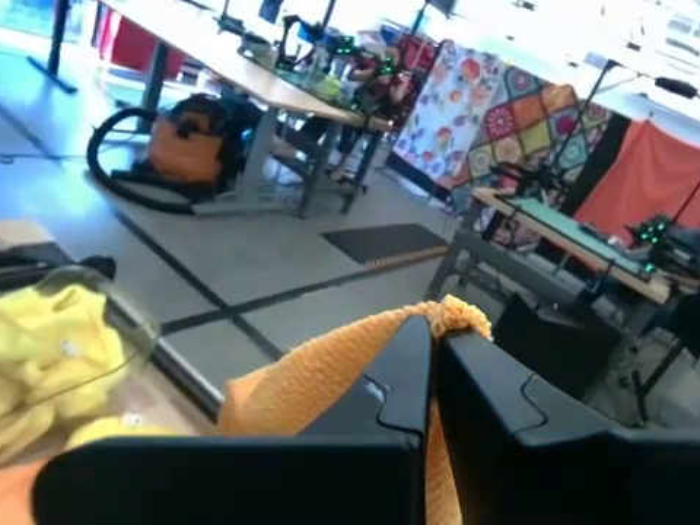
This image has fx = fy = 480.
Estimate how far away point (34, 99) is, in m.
3.368
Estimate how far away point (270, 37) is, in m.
3.864
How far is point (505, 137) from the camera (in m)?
5.002
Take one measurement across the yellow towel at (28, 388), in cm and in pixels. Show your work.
True size ~ 16.6 cm
Edge pixels: (28, 289), (28, 444)
Apparent size = 444 - 289 = 155 px
